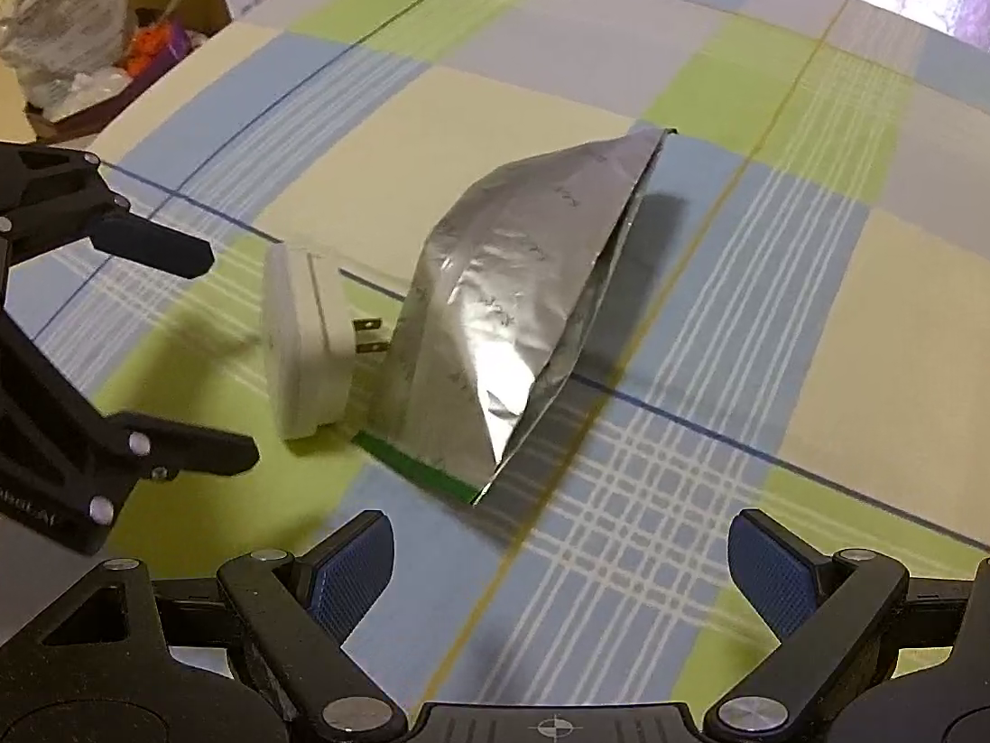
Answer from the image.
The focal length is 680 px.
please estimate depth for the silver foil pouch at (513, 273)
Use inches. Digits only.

9.9

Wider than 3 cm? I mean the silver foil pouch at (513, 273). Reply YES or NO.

YES

